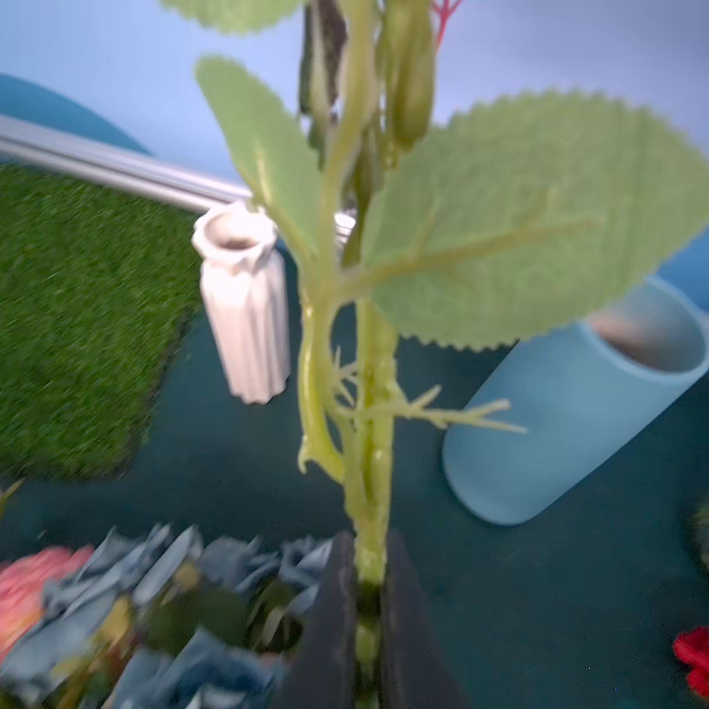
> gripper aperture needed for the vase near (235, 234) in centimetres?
5.9 cm wide.
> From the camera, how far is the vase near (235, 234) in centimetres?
Close to 27.6 cm.
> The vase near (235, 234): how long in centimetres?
16.4 cm, roughly.
